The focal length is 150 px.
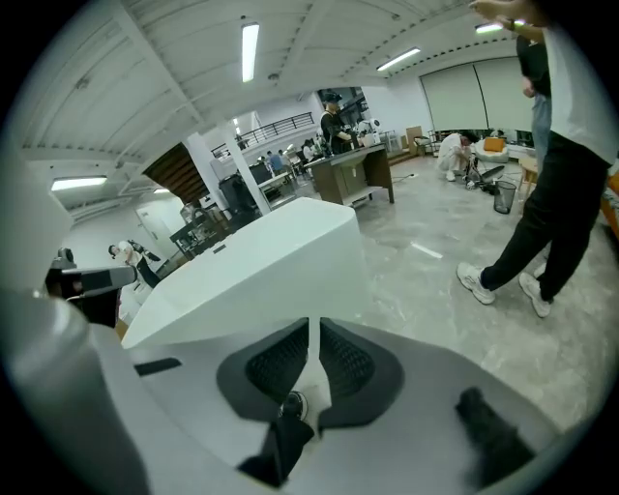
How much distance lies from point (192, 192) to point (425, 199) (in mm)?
5643

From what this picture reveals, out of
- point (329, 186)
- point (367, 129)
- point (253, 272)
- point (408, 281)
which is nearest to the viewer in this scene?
point (253, 272)

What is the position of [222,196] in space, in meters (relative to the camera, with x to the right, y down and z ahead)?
(-2.292, -1.324, 3.306)

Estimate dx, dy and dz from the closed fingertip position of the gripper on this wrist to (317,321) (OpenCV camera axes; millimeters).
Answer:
(34, 300, 551)

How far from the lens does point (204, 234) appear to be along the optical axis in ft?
9.83

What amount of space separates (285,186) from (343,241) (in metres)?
3.59

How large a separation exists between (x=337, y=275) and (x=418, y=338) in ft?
1.74

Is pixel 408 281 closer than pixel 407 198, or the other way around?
pixel 408 281

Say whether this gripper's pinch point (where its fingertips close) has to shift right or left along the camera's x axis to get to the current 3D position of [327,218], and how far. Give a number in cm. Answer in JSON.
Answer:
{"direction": "right", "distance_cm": 6.9}

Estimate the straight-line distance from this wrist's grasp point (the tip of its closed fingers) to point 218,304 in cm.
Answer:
47.9

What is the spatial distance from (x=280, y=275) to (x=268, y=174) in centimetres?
372.8

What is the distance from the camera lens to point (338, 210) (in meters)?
0.61

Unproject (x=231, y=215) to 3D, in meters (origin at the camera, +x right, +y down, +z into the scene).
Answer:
(-2.008, -0.826, 3.333)

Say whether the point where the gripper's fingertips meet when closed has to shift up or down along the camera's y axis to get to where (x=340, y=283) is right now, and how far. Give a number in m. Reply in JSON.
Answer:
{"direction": "down", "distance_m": 0.102}

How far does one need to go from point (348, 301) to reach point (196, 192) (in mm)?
5177

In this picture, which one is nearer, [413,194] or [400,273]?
[400,273]

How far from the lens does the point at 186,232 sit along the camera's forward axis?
8.603 feet

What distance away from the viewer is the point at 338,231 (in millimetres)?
505

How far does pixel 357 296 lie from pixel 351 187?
1.56m

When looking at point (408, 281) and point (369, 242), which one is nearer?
point (408, 281)

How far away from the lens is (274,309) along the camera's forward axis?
0.53 metres

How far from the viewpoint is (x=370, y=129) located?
2880 millimetres

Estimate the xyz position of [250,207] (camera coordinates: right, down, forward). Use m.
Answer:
(-1.410, -0.927, 3.108)

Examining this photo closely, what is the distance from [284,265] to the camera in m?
0.48

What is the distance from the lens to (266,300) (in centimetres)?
50.2

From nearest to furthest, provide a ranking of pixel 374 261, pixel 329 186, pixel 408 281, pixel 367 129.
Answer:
pixel 408 281 < pixel 374 261 < pixel 329 186 < pixel 367 129

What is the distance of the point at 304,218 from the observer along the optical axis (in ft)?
2.27
